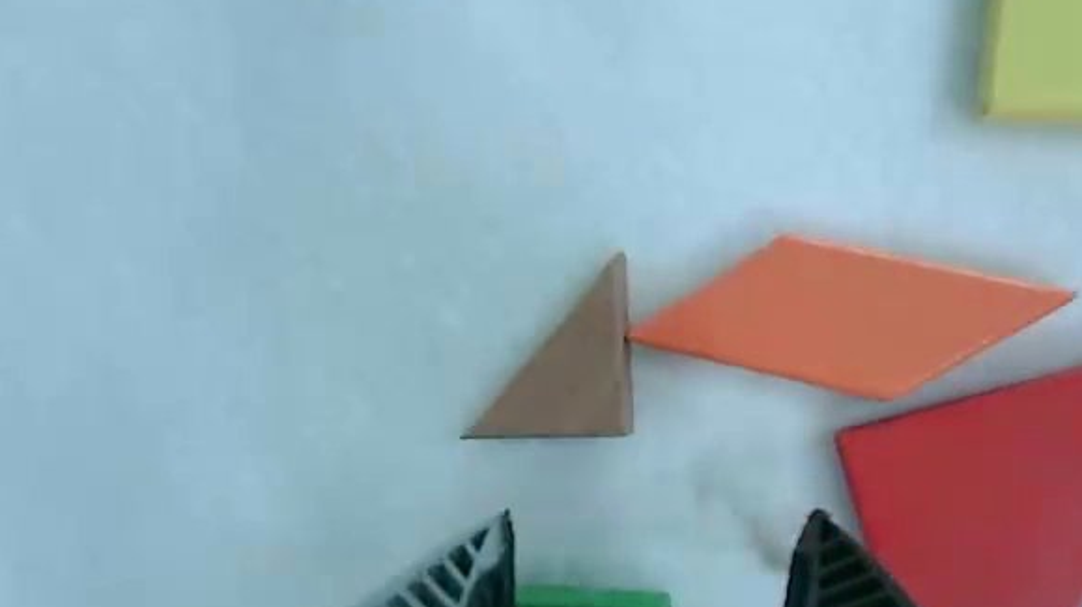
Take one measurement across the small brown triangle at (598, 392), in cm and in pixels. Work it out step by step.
Real span ~ 2.4 cm
Endpoints: (540, 343), (632, 420)
Span in the image = sqrt((632 - 540)**2 + (420 - 343)**2) = 120 px
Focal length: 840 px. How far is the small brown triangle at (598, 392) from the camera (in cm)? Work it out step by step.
Depth = focal length * real span / span in the image = 840 * 2.4 / 120 = 16.8 cm
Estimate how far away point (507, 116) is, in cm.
17.0
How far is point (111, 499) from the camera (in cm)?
20.1
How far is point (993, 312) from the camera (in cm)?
14.3
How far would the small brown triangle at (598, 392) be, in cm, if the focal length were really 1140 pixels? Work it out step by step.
Depth = focal length * real span / span in the image = 1140 * 2.4 / 120 = 22.8 cm
